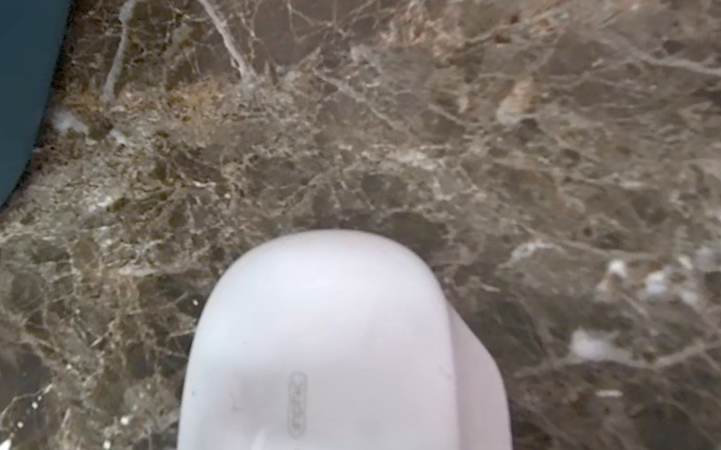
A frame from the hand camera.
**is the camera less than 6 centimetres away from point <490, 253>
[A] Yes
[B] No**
[B] No

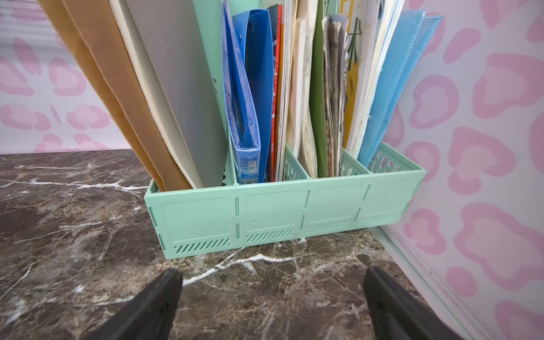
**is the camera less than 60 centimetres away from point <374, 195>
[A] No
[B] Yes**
[B] Yes

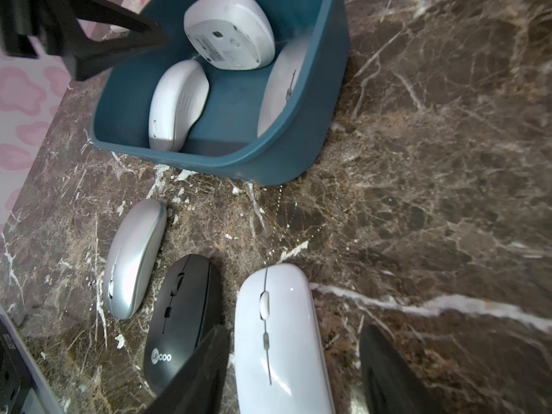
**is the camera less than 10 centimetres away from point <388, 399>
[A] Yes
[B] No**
[A] Yes

